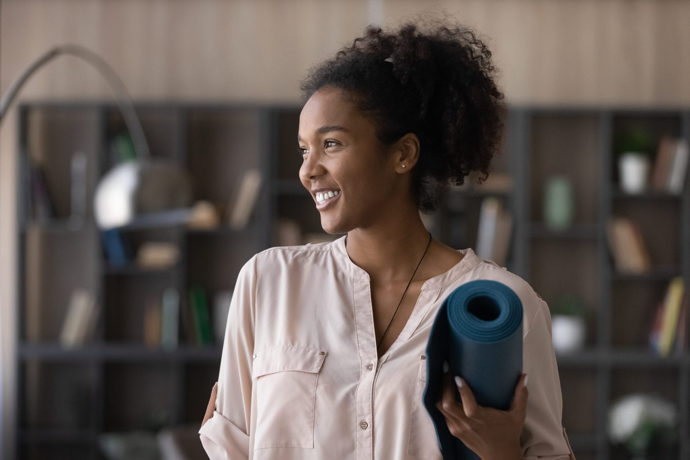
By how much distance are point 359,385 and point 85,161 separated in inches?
146

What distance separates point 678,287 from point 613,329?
1.64 ft

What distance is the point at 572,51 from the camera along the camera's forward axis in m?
4.56

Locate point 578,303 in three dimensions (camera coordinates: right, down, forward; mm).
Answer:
(1452, 455, 4383)

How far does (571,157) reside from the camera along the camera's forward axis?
14.7 feet

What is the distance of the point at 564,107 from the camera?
4.31 meters

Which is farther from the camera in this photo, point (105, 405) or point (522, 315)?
point (105, 405)

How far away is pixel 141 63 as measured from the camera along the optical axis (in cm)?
453

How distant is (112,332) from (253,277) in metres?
3.38

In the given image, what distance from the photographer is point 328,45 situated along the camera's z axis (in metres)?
4.57

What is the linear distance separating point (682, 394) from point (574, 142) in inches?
65.4

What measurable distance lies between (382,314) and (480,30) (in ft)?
11.6

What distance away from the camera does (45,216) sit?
4.30m

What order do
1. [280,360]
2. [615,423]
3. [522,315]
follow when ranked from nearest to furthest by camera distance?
1. [522,315]
2. [280,360]
3. [615,423]

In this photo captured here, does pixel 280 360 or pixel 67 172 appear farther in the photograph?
pixel 67 172

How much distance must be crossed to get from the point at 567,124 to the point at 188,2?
8.39 feet

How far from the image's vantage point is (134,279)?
14.7 feet

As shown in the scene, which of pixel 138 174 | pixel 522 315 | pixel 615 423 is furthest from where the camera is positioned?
pixel 615 423

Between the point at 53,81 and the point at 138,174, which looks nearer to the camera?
the point at 138,174

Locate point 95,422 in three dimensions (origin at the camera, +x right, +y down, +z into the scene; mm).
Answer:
(-1514, 1167, 4273)

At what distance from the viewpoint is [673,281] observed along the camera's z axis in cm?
432

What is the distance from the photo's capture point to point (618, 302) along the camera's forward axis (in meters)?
4.47

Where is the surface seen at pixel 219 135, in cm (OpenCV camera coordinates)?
(-80, -60, 450)
